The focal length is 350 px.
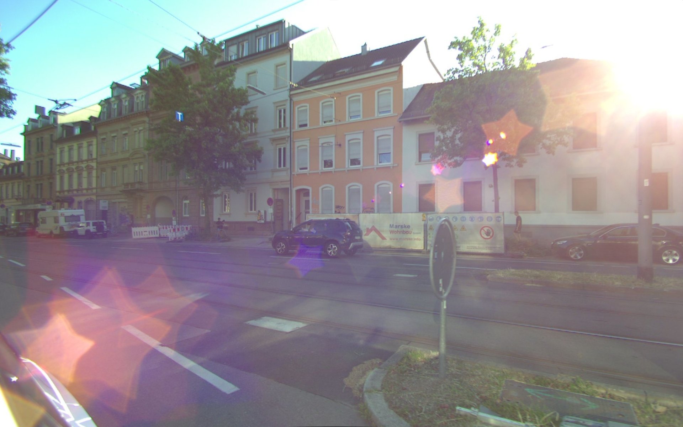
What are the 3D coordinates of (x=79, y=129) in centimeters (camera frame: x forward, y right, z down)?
(4644, -3361, -1048)

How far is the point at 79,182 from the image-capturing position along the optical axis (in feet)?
151

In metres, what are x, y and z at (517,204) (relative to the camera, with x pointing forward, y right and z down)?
(20.32, 10.35, -0.45)

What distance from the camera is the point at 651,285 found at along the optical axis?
7455 mm

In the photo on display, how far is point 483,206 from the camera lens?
69.7ft

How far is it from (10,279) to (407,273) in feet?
36.0

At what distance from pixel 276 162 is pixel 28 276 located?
2065 cm

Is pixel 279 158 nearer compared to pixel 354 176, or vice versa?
pixel 354 176

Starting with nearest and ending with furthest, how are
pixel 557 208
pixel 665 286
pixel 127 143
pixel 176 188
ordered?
pixel 665 286 → pixel 557 208 → pixel 176 188 → pixel 127 143

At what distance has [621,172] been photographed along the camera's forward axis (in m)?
18.0

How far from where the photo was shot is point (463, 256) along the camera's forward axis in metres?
15.9

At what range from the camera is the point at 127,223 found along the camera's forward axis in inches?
1541

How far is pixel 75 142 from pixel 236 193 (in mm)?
33874

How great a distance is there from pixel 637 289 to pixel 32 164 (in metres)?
69.3

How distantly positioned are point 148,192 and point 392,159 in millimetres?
27186

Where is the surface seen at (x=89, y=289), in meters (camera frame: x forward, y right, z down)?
(8.02, -5.57, 1.70)

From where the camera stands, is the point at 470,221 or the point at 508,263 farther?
the point at 470,221

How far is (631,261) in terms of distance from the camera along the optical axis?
1383cm

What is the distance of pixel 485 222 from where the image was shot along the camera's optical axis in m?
15.7

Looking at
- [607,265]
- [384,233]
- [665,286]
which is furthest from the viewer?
[384,233]

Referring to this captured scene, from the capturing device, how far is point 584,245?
14.4m

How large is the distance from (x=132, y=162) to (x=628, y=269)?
141 ft

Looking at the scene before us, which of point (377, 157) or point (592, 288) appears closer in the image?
point (592, 288)
